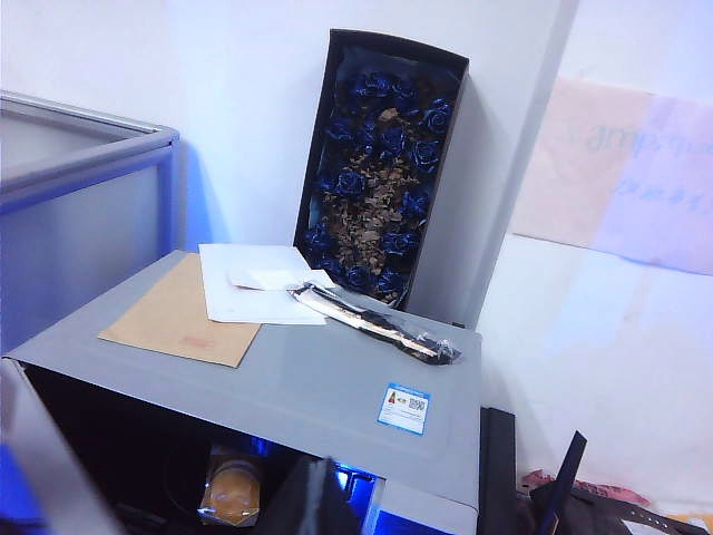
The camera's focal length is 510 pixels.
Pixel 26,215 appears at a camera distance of sixty-five centimetres.
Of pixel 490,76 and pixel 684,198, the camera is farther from pixel 490,76.
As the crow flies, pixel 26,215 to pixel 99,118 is thirty-eight centimetres.
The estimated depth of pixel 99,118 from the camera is ninety-six centimetres.
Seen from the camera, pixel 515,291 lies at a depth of seventy-five centimetres.
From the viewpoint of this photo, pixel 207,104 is ninety-four centimetres away.
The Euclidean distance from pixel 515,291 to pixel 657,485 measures forty-one centimetres.
